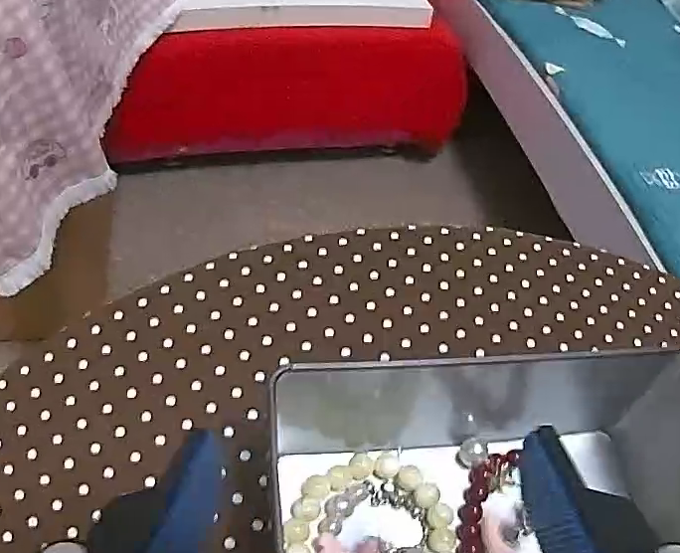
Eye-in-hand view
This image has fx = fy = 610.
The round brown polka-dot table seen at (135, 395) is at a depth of 9 inches.
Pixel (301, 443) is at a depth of 8 inches.
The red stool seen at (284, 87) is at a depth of 47 inches.
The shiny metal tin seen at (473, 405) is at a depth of 8 inches.
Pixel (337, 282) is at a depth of 11 inches.
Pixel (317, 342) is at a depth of 10 inches.
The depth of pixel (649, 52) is 45 inches.
